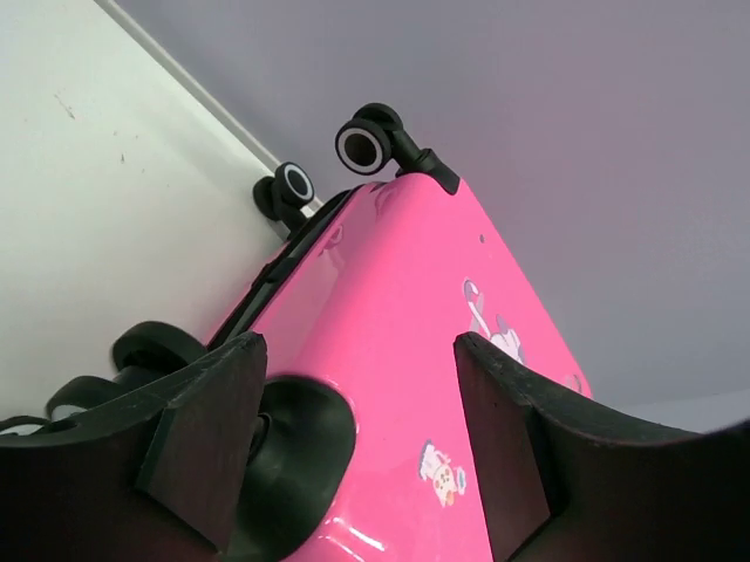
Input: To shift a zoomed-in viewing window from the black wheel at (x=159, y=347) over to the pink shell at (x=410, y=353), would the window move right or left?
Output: Right
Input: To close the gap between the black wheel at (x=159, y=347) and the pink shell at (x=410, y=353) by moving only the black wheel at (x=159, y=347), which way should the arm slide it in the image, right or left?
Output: Right
